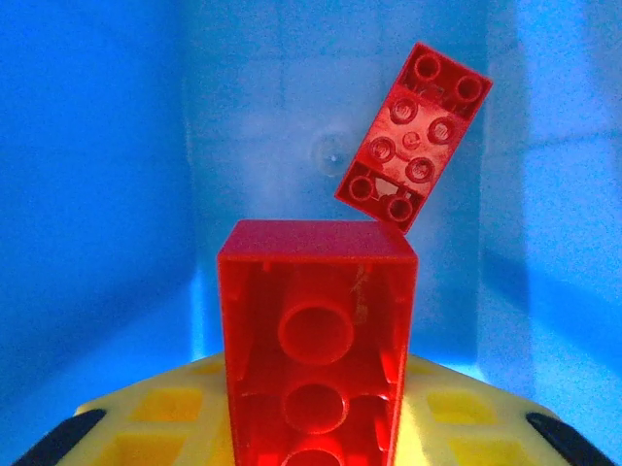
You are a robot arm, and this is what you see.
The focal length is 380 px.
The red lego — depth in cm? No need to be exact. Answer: 7
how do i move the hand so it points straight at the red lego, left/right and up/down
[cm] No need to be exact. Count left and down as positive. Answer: [+0, -3]
